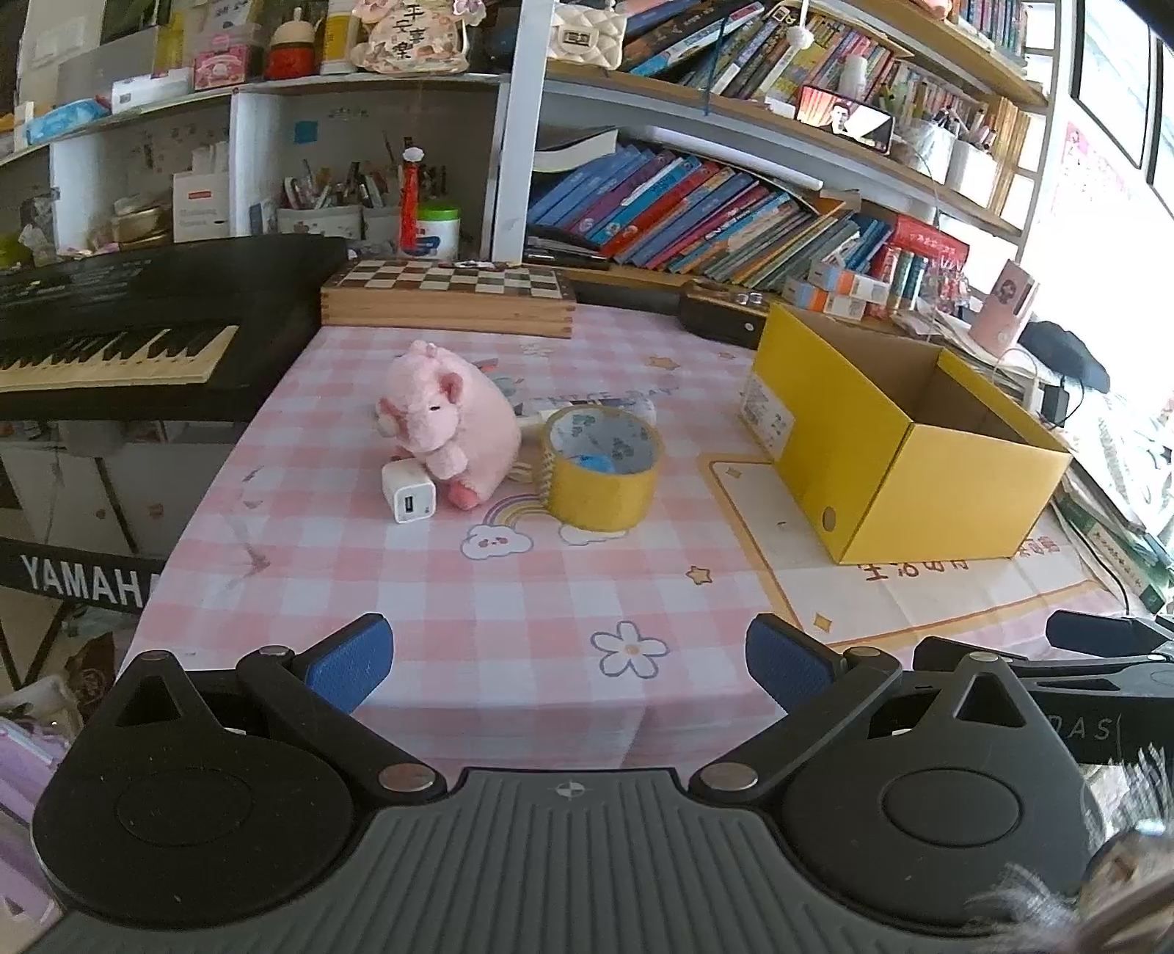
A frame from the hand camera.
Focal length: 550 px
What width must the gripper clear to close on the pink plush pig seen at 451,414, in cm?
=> about 6.6 cm
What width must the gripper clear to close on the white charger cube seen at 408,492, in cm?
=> about 3.3 cm
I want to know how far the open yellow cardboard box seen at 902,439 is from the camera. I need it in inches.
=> about 11.6 in
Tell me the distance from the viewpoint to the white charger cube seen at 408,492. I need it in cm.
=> about 32.0 cm
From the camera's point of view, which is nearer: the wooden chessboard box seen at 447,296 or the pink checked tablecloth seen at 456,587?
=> the pink checked tablecloth
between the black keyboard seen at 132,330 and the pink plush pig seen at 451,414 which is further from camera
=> the black keyboard
